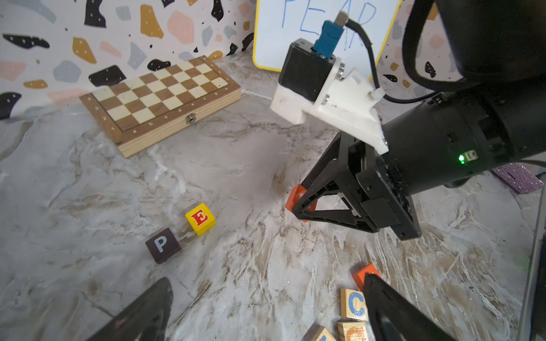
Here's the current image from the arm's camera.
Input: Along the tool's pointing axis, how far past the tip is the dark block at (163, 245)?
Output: 11.3 centimeters
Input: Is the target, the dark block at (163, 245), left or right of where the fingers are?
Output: left
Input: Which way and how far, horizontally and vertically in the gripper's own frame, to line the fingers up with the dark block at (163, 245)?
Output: left: 13.0 centimeters, down: 8.9 centimeters
